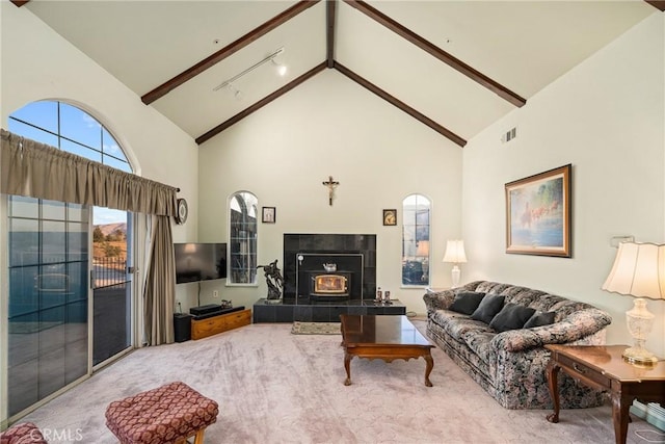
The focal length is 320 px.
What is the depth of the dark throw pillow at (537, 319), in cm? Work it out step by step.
Endpoints: (524, 324), (554, 319)
Physical size ≈ 30.5 cm
Size in pixels = √((554 - 524)² + (324 - 319)²) = 30 px
Depth = focal length · physical size / size in pixels = 320 · 30.5 / 30 = 325.3 cm
